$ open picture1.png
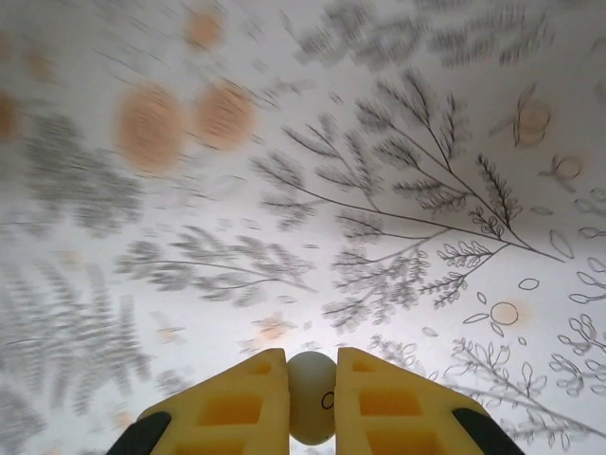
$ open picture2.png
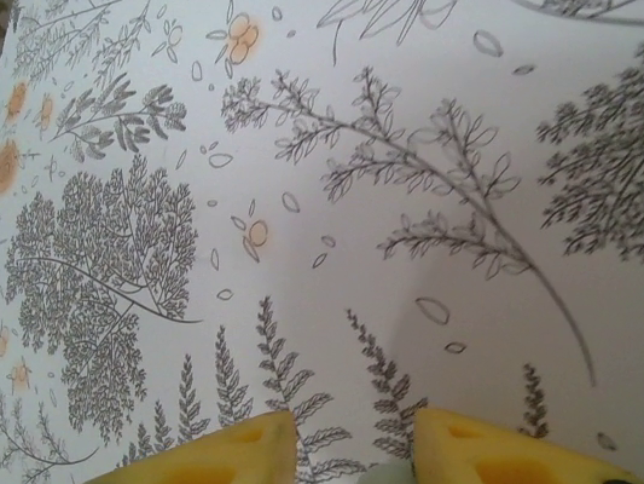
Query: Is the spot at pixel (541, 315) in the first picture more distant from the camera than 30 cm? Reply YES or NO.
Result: NO
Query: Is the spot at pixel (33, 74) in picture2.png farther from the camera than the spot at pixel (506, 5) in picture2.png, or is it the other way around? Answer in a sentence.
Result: Between the spot at pixel (33, 74) in picture2.png and the spot at pixel (506, 5) in picture2.png, the one lying at greater depth is the spot at pixel (33, 74) in picture2.png.
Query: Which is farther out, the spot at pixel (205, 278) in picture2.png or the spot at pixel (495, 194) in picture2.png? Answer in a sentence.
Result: When the spot at pixel (205, 278) in picture2.png and the spot at pixel (495, 194) in picture2.png are compared by camera distance, the farther is the spot at pixel (205, 278) in picture2.png.
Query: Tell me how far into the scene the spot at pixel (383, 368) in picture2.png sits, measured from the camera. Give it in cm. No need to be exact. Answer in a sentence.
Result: The camera is separated from the spot at pixel (383, 368) in picture2.png by 11 cm.
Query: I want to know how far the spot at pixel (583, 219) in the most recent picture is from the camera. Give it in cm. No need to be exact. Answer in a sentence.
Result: The camera's distance to the spot at pixel (583, 219) in the most recent picture comes out to 9 cm.
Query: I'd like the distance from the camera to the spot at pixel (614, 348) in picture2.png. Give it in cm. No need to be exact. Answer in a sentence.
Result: Along the camera's viewing axis, the spot at pixel (614, 348) in picture2.png is 8 cm out.
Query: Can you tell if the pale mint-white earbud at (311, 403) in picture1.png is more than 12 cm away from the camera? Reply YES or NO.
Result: NO
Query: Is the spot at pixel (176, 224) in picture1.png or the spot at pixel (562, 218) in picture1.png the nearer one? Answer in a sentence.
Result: Of the spot at pixel (176, 224) in picture1.png and the spot at pixel (562, 218) in picture1.png, the shallower in depth is the spot at pixel (562, 218) in picture1.png.
